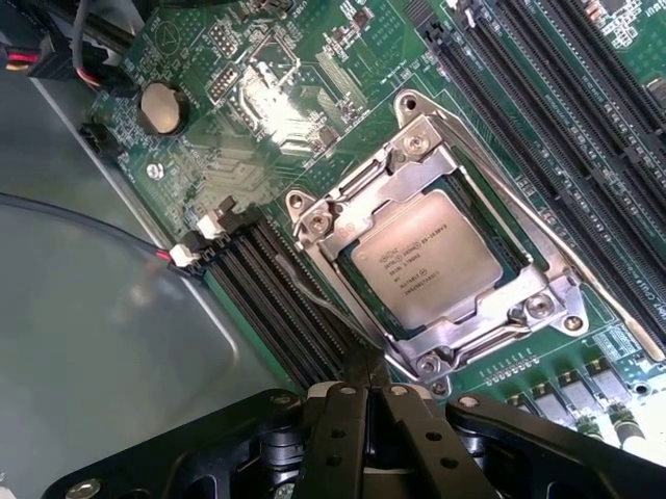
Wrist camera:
What's the depth of the surface at (472,358) in this frame? Use cm. Return JSON.
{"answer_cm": 15.4}
Check whether the surface at (238,123) lies at a greater depth than the surface at (544,281). Return JSON.
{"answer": true}
Could you estimate how far the surface at (540,208) is from the camera? Use cm. Return JSON.
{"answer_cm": 13.5}
What's the range from the camera to the surface at (260,162)? Use cm. Return JSON.
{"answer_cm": 16.8}
Is it more than 7 centimetres from the camera to the surface at (348,107)? Return JSON.
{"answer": true}
